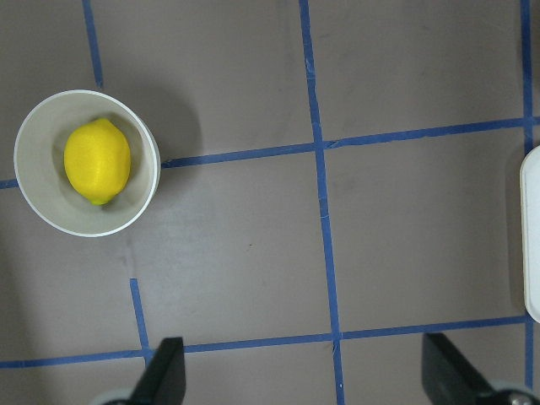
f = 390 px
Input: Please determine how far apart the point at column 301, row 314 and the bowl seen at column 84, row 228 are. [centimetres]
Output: 27.3 cm
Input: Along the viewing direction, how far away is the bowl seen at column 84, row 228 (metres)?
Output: 0.424 m
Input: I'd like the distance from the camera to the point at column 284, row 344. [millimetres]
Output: 499 mm
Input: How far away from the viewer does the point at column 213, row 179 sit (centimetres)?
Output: 46.9 cm
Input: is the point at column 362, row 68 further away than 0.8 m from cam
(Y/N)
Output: N
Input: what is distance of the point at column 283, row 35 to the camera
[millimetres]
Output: 438 mm
